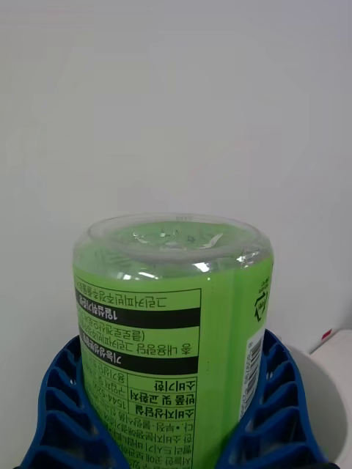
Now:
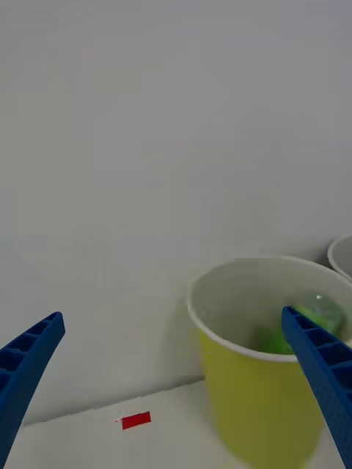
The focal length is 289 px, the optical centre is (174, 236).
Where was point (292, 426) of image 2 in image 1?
out of view
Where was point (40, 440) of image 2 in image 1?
out of view
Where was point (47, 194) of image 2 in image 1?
out of view
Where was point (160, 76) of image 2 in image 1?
out of view
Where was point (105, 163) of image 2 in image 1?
out of view
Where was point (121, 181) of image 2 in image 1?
out of view
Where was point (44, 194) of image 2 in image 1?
out of view
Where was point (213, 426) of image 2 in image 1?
out of view
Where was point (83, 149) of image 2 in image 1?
out of view
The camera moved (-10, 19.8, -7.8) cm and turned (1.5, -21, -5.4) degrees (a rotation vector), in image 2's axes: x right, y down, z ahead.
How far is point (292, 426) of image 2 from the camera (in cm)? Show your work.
In image 1: out of view, so can't triangulate
Estimated depth: about 33.1 cm
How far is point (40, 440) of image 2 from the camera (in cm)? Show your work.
In image 1: out of view, so can't triangulate
Estimated depth: about 44.9 cm
